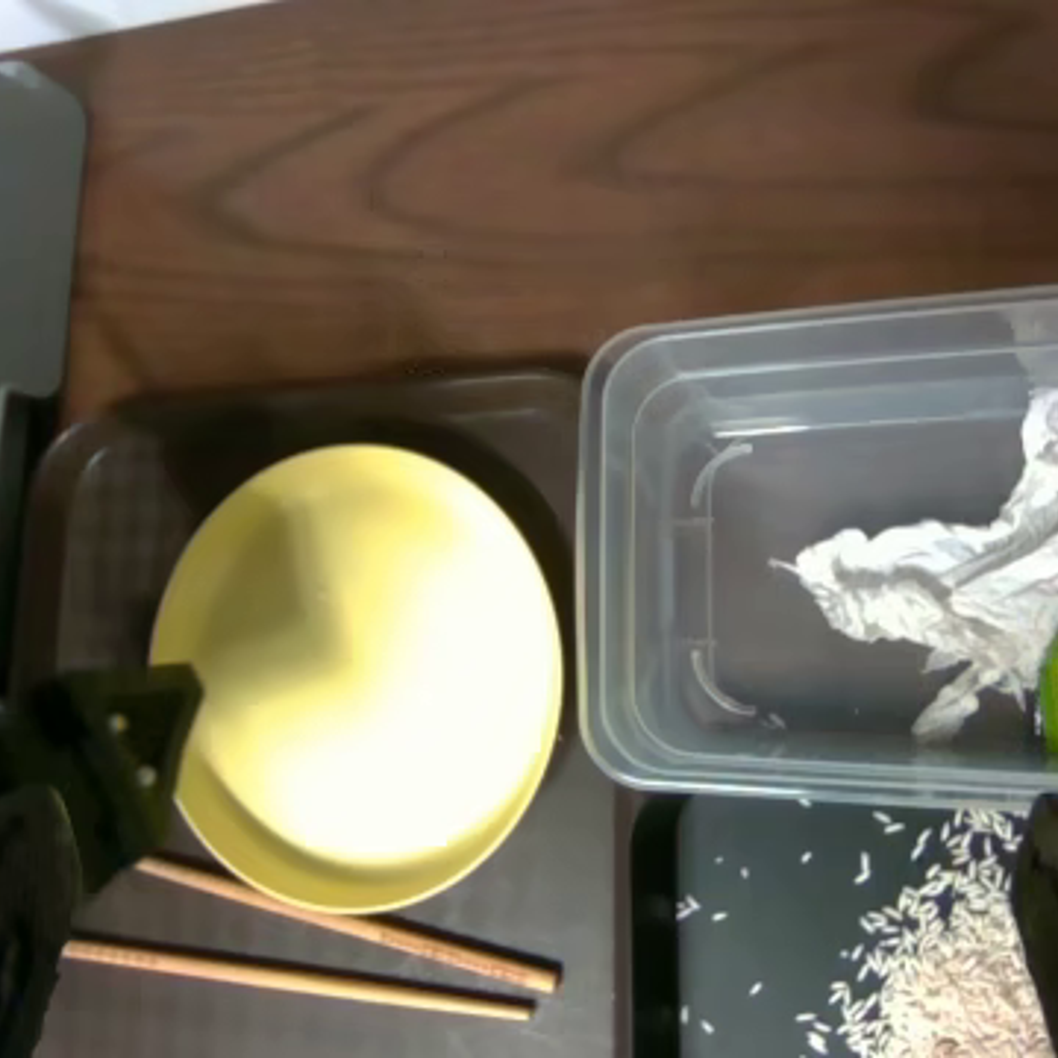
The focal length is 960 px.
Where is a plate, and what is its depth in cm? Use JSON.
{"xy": [354, 615], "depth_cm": 40.6}
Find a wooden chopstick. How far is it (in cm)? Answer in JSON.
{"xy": [498, 968], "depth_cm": 36.3}
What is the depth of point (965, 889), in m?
0.321
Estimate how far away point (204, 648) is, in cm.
42.1
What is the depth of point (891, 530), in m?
0.326
